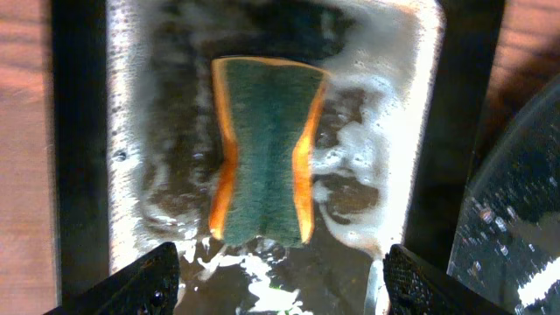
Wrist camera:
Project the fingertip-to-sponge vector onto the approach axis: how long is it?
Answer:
~5.7 centimeters
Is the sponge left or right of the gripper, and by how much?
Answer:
left 0.5 centimeters
